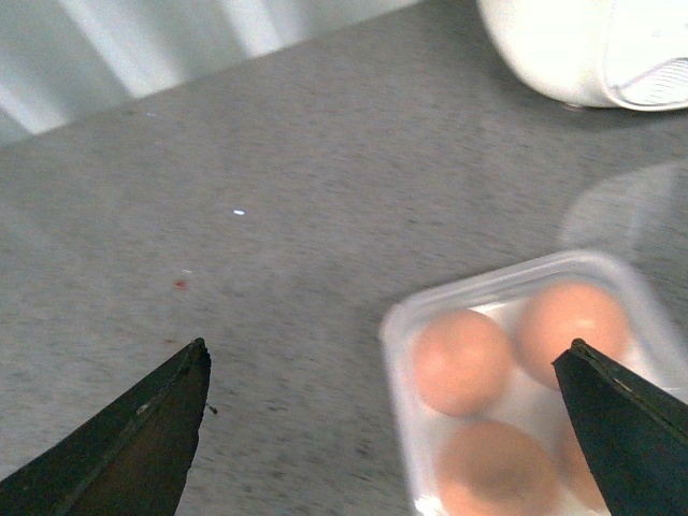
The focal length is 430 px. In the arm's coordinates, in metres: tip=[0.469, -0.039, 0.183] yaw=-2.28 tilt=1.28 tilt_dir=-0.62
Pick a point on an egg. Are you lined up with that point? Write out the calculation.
Egg: at (462, 359)
Where the gripper would land if it went straight down: (431, 486)
Offset right in the picture ~ 0.022 m
Offset up in the picture ~ 0.036 m
Picture right, in the arm's axes = (cos(yaw), sin(yaw)) = (cos(-2.28), sin(-2.28)) = (-0.651, -0.759)
Picture up, in the arm's axes = (-sin(yaw), cos(yaw)) = (0.759, -0.651)
Move = offset right * picture right + offset up * picture up = 0.022 * (-0.651, -0.759) + 0.036 * (0.759, -0.651) = (0.013, -0.040) m
New position = tip + move = (0.469, -0.039) + (0.013, -0.040) = (0.482, -0.079) m
Distance to move = sqrt(0.013**2 + (-0.040)**2) = 0.042 m
Lined up (within 0.02 m)? 0.042 >= 0.02, so no
